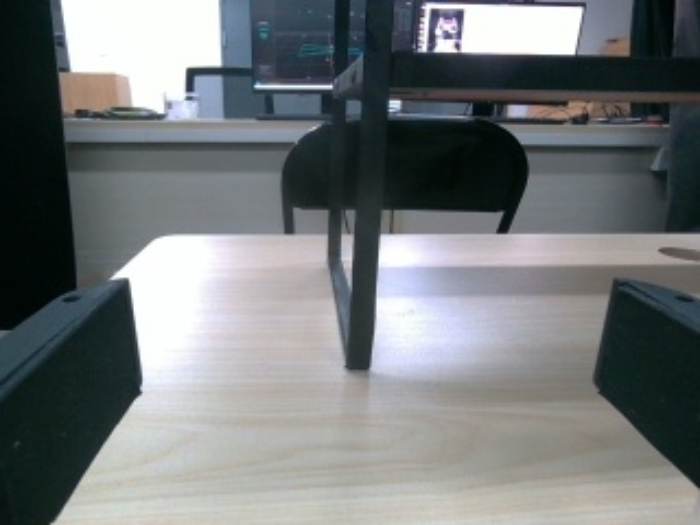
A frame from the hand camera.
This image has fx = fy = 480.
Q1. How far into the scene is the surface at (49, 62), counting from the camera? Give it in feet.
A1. 3.5 ft from the camera.

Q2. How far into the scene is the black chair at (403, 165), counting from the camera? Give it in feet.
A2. 2.6 ft from the camera.

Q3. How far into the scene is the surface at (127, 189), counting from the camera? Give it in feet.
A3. 4.7 ft from the camera.

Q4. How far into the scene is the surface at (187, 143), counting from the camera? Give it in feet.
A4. 4.6 ft from the camera.

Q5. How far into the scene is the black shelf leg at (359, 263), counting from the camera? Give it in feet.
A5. 0.8 ft from the camera.

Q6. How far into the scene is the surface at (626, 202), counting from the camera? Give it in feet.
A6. 5.3 ft from the camera.

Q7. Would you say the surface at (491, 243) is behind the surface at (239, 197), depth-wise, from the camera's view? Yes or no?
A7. no

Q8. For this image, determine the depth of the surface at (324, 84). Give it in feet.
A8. 5.8 ft from the camera.

